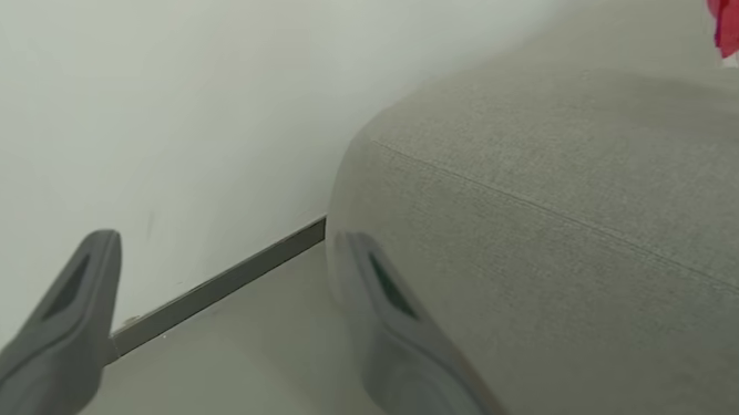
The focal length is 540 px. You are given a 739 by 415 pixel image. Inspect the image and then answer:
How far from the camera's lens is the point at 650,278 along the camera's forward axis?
0.43 m

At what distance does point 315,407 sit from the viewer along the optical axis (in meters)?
0.71

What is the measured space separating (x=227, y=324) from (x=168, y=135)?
0.32 m

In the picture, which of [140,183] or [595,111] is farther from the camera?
[140,183]

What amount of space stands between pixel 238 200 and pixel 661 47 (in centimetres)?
55.8

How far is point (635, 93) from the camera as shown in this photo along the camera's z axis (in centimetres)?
56.2

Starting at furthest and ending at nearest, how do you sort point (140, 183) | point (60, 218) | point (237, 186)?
point (237, 186), point (140, 183), point (60, 218)

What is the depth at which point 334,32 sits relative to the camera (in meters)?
0.82

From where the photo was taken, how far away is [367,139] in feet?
1.98

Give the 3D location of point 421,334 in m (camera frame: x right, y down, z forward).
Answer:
(0.006, 0.017, 0.074)

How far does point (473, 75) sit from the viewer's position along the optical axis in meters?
0.65

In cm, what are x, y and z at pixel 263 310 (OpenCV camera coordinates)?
(-16.8, 16.5, 84.7)

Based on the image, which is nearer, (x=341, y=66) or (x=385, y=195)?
(x=385, y=195)

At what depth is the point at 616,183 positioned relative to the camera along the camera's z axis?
18.49 inches

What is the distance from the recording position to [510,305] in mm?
500

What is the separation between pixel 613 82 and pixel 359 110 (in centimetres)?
42.1

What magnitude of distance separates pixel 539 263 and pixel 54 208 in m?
0.53

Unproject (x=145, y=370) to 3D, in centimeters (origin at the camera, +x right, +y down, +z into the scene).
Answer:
(-32.3, 24.0, 73.7)

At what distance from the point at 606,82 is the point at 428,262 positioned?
0.25m

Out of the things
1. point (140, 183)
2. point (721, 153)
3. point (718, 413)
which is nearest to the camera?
point (718, 413)

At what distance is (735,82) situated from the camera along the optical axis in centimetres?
56.5

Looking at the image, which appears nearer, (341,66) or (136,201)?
(136,201)

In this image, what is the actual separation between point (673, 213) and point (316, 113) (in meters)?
0.54
